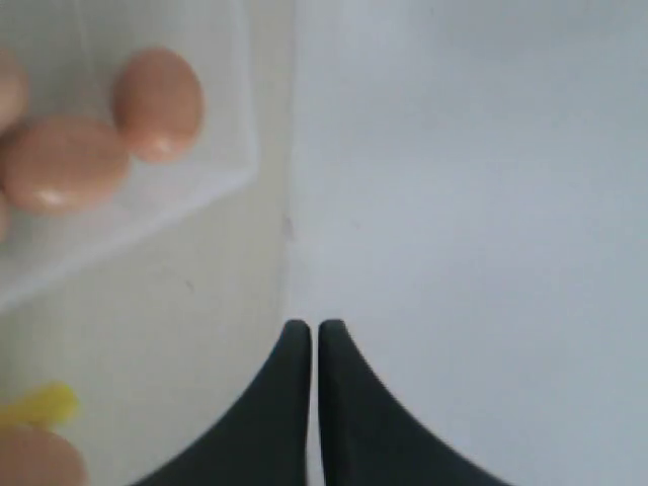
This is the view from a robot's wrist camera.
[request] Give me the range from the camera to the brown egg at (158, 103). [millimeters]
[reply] 245 mm.
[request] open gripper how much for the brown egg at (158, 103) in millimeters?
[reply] 44 mm.
